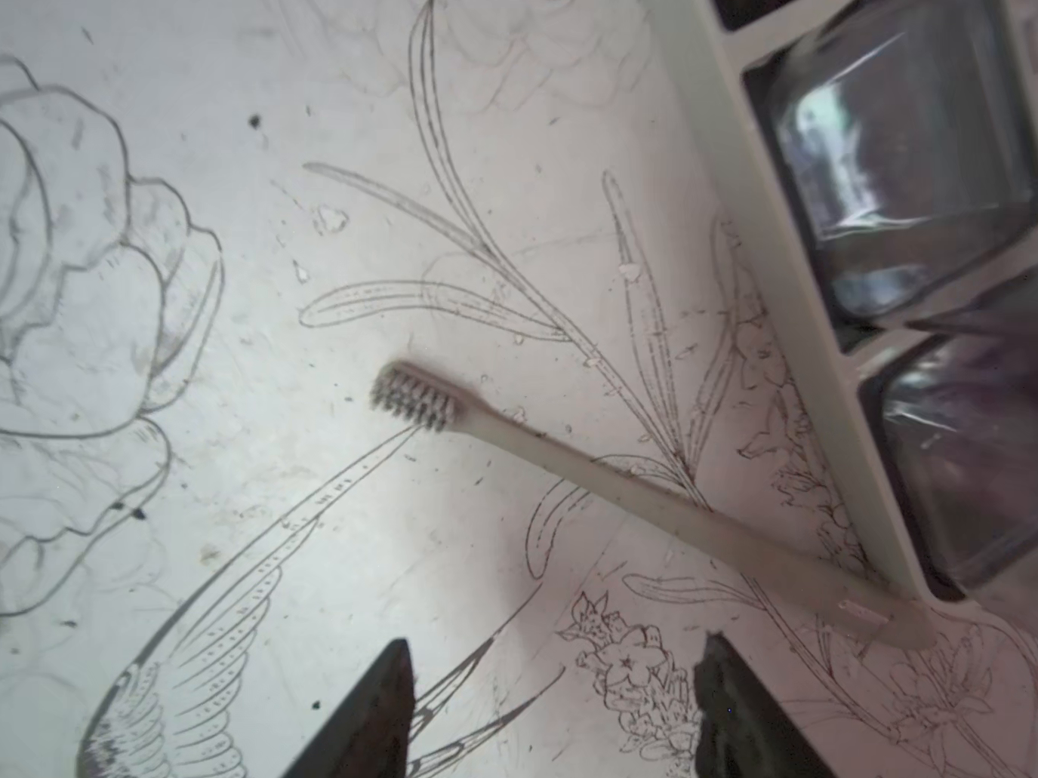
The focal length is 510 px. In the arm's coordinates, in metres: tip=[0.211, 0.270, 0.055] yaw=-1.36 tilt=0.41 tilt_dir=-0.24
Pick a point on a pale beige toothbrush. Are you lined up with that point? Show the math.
Pale beige toothbrush: pixel (629, 485)
Where the gripper would land: (529, 559)
Error right in the image ≈ 0.027 m
Error up in the image ≈ 0.020 m
Image right, in the arm's axes = (cos(yaw), sin(yaw)) = (cos(-1.36), sin(-1.36)) = (0.209, -0.978)
Image up, in the arm's axes = (-sin(yaw), cos(yaw)) = (0.978, 0.209)
Move = error right × image right + error up × image up = 0.027 × (0.209, -0.978) + 0.020 × (0.978, 0.209) = (0.025, -0.022) m
Target = tip + move = (0.211, 0.270) + (0.025, -0.022) = (0.236, 0.248) m
Distance to move = √(0.025² + (-0.022)²) = 0.033 m
Lined up (within 0.02 m)? 0.033 ≥ 0.02, so no
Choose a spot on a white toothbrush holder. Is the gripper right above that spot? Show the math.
White toothbrush holder: pixel (799, 289)
Where the gripper would land: (529, 559)
Error right in the image ≈ 0.065 m
Error up in the image ≈ 0.069 m
Image right, in the arm's axes = (cos(yaw), sin(yaw)) = (cos(-1.36), sin(-1.36)) = (0.209, -0.978)
Image up, in the arm's axes = (-sin(yaw), cos(yaw)) = (0.978, 0.209)
Move = error right × image right + error up × image up = 0.065 × (0.209, -0.978) + 0.069 × (0.978, 0.209) = (0.081, -0.049) m
Target = tip + move = (0.211, 0.270) + (0.081, -0.049) = (0.292, 0.221) m
Distance to move = √(0.081² + (-0.049)²) = 0.095 m
Lined up (within 0.02 m)? 0.095 ≥ 0.02, so no
